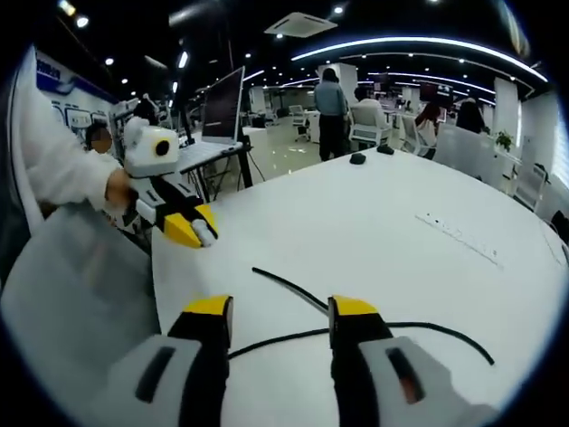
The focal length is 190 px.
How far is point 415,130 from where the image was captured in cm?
177.2

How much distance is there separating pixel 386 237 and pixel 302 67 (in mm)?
6507

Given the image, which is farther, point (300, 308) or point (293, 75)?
point (293, 75)

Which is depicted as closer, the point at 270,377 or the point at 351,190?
the point at 270,377

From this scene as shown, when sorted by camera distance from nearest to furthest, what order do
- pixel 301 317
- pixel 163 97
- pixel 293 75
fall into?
1. pixel 301 317
2. pixel 163 97
3. pixel 293 75

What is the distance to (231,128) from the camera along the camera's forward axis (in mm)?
522

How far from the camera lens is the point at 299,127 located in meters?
4.37

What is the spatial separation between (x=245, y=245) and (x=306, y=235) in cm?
12.7

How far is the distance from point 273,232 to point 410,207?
0.37 metres

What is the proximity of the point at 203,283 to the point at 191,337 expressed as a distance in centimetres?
27.6

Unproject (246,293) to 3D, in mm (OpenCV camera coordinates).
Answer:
(-61, 129, 284)

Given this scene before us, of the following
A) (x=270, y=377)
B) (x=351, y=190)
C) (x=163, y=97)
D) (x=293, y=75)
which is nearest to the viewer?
(x=270, y=377)

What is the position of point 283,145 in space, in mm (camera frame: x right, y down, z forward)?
(-21, -1641, 4388)

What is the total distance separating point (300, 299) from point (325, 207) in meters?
0.27

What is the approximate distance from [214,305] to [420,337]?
10.54 inches

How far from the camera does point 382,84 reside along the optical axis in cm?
250.7

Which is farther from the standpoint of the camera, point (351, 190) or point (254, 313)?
point (351, 190)

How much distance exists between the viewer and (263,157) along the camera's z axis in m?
2.05

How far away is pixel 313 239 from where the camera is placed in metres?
0.38

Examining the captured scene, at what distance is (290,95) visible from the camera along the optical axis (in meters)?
5.37

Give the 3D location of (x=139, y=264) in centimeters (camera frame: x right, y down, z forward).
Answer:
(-31.2, 11.0, 31.4)

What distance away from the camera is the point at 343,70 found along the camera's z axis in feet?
15.25

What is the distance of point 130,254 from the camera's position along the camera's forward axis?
1.001 feet
